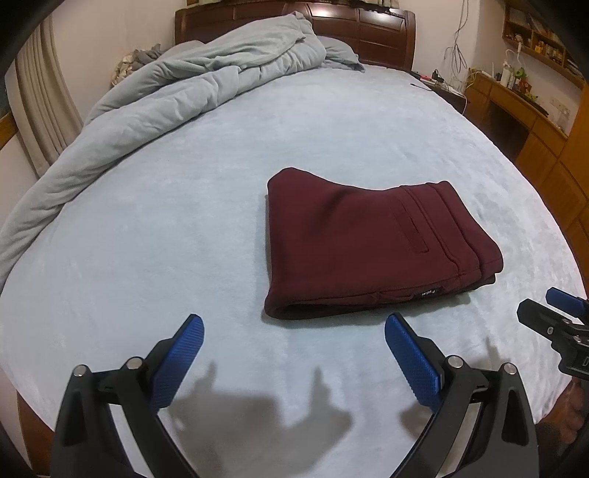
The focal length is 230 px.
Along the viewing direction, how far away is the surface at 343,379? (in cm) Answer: 20.2
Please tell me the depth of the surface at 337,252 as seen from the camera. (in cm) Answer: 23.9
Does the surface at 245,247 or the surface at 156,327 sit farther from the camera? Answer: surface at 245,247
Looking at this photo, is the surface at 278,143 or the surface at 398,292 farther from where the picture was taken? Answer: surface at 278,143
